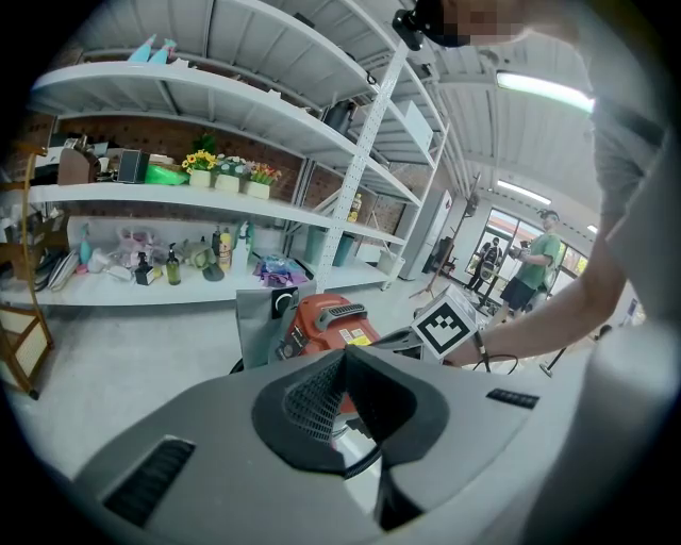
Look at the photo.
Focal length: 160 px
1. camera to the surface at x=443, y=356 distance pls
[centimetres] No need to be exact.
About 18 centimetres.
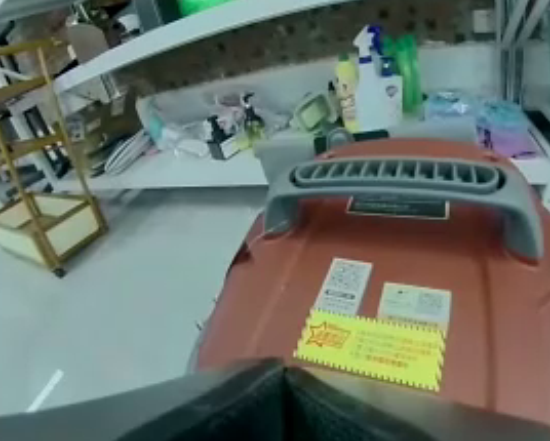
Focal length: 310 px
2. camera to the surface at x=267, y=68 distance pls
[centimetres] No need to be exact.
About 131 centimetres.
